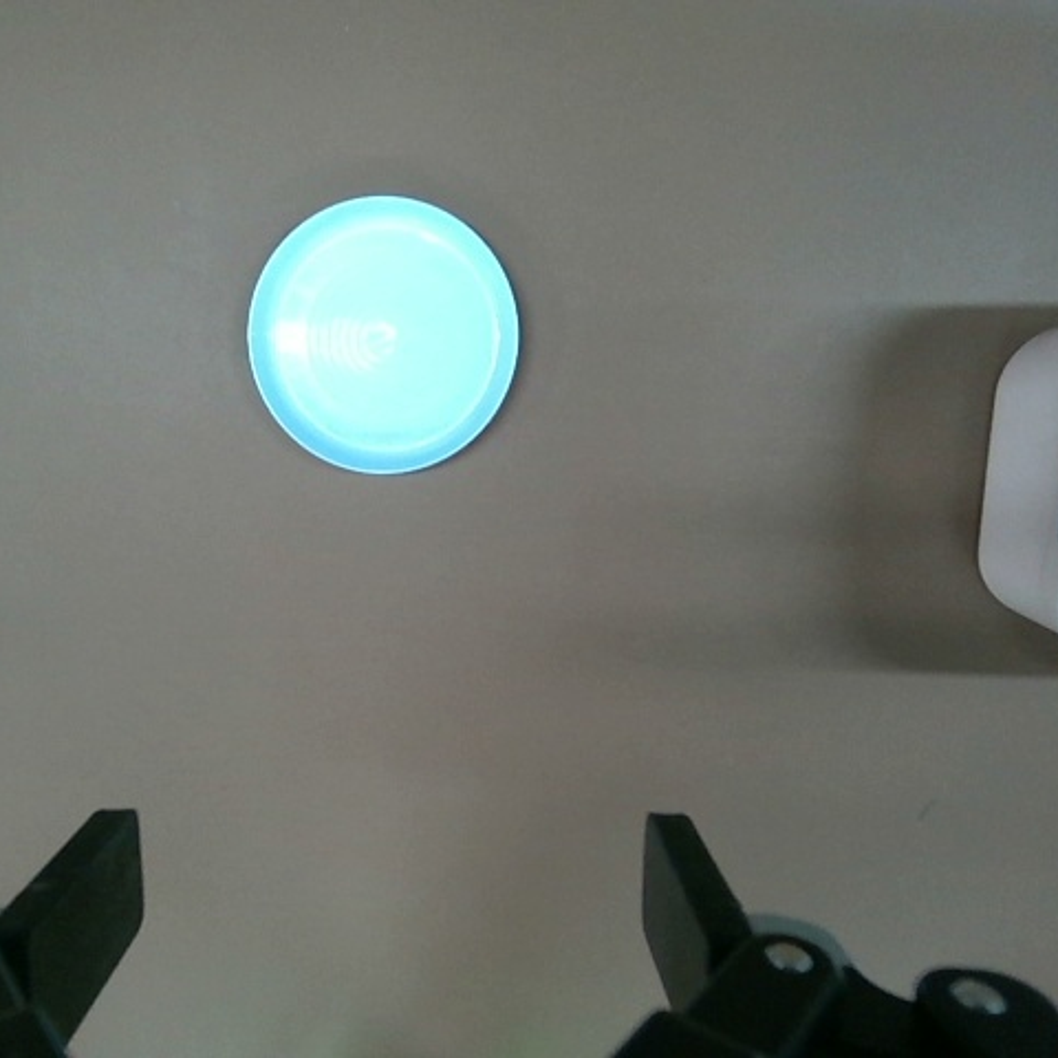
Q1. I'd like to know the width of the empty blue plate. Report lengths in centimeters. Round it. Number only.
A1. 19

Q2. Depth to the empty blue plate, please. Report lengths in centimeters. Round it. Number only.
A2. 59

